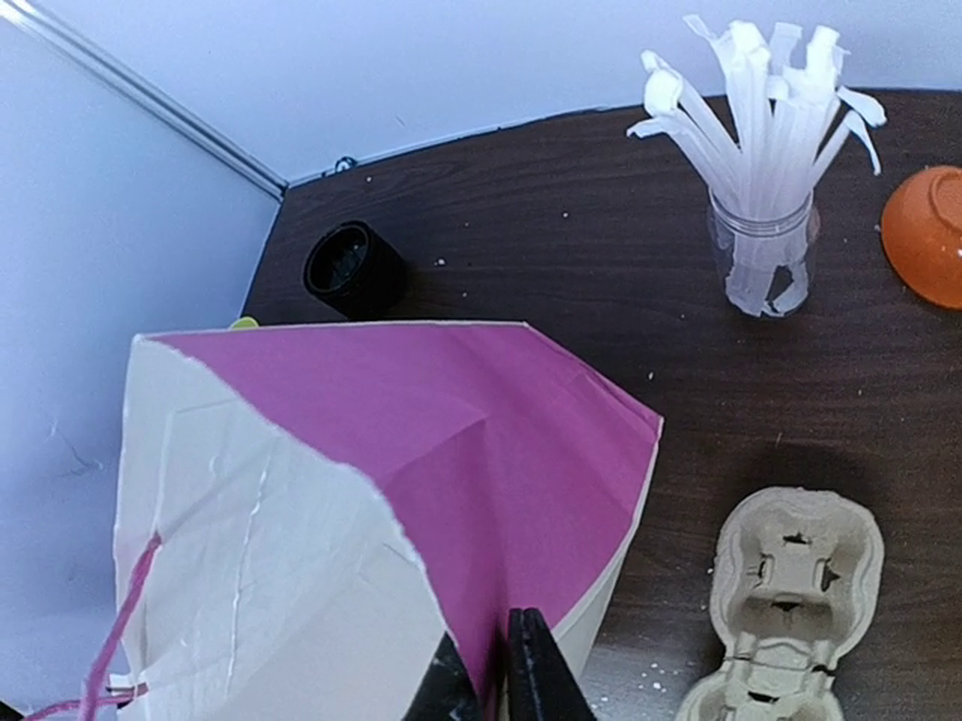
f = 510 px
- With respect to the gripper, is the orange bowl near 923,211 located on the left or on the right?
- Right.
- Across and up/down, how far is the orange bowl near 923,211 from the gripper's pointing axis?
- 30.4 centimetres right, 7.9 centimetres up.
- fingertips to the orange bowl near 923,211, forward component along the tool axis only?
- 21.3 centimetres.
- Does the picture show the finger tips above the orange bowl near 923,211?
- No.
